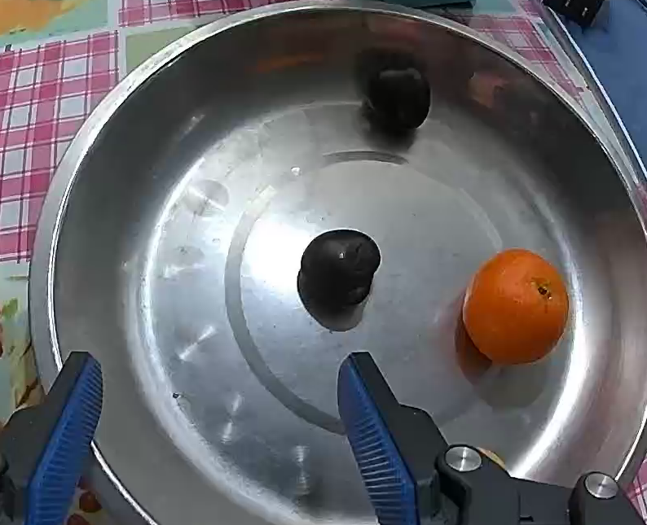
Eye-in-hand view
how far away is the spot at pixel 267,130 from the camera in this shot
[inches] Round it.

around 8 in

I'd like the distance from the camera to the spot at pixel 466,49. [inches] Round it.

around 8 in

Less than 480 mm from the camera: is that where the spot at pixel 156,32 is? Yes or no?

yes

